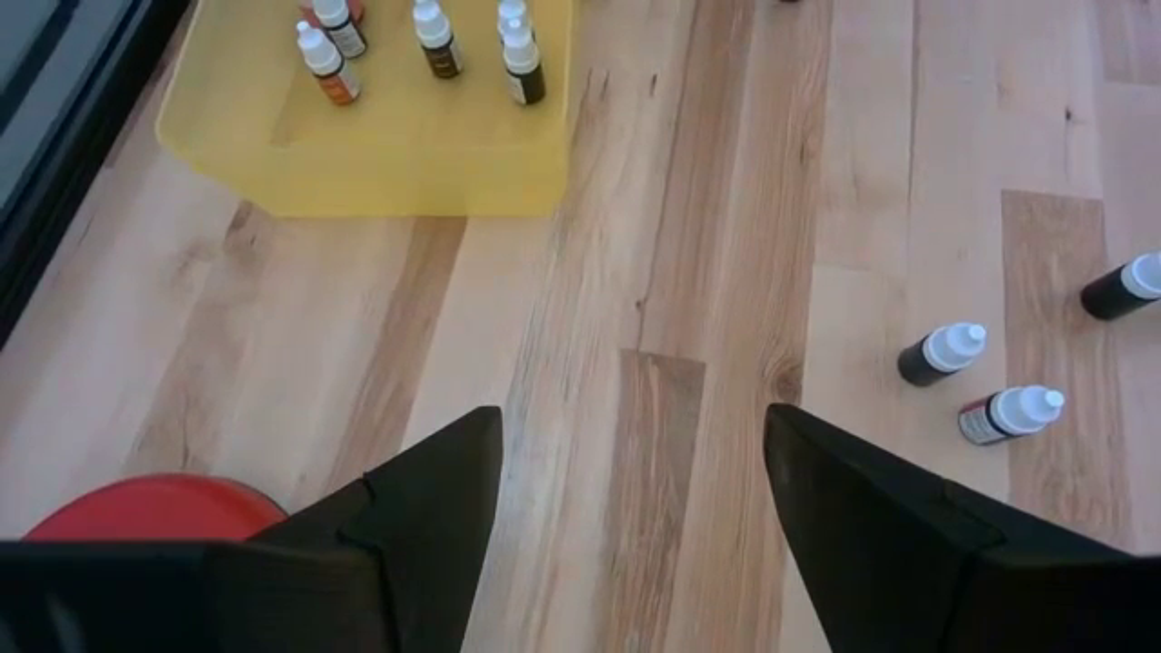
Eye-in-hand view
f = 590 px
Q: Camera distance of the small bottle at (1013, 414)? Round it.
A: 9 inches
